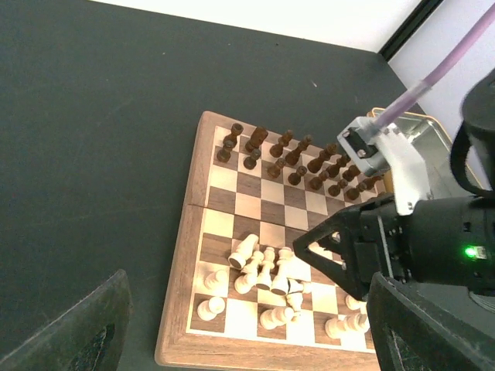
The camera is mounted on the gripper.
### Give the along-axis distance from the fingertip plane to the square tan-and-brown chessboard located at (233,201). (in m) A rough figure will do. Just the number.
0.22

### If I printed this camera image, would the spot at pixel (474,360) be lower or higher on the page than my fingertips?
lower

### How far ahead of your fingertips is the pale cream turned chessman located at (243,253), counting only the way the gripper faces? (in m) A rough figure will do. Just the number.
0.16

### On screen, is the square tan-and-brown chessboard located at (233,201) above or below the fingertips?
above

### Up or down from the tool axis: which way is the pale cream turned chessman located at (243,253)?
down

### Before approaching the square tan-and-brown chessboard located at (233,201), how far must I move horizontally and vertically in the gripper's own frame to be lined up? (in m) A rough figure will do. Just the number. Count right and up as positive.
[-0.02, -0.09]

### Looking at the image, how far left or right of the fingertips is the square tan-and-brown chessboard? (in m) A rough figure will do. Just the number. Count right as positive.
-0.02

